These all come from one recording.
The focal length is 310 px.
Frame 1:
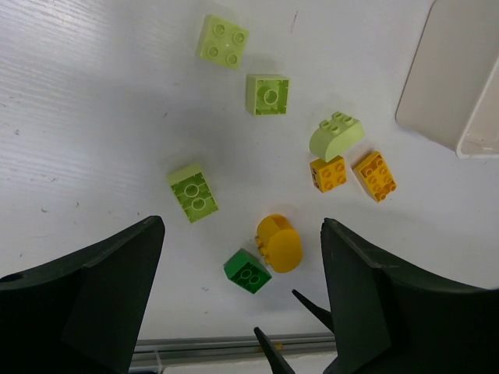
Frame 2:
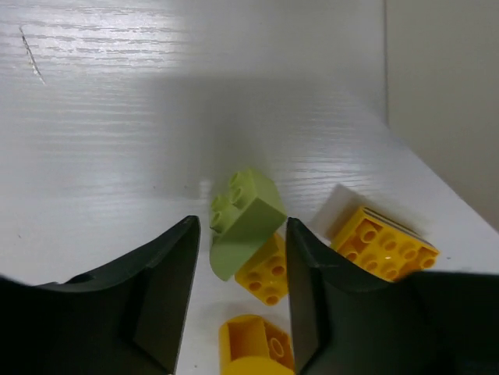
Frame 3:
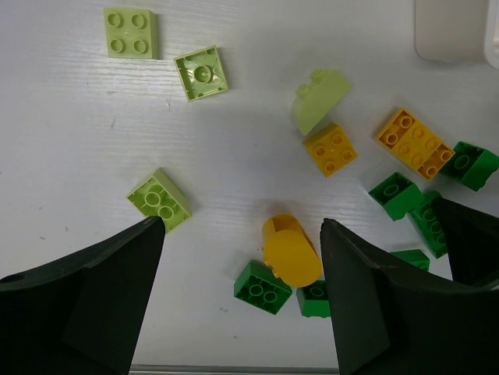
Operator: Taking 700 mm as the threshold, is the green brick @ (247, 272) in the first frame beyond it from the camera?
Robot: no
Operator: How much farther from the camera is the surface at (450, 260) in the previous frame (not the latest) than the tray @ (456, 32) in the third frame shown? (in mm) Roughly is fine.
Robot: 31 mm
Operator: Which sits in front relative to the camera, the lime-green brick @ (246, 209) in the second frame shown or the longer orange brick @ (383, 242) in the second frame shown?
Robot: the lime-green brick
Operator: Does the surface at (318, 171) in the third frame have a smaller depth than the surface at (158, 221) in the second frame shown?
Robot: no
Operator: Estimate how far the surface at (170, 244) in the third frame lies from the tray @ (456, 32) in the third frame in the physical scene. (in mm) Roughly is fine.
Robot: 271 mm
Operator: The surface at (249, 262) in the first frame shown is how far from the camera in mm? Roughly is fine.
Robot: 340 mm
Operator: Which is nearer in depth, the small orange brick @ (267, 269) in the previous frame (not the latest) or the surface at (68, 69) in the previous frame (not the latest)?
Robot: the surface at (68, 69) in the previous frame (not the latest)
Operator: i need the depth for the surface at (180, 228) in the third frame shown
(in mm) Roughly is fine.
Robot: 287 mm
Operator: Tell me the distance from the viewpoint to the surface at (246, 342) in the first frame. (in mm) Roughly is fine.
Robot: 440 mm
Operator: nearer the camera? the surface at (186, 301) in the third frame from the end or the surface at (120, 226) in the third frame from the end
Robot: the surface at (120, 226) in the third frame from the end
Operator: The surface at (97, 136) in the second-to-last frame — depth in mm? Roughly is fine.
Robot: 140 mm
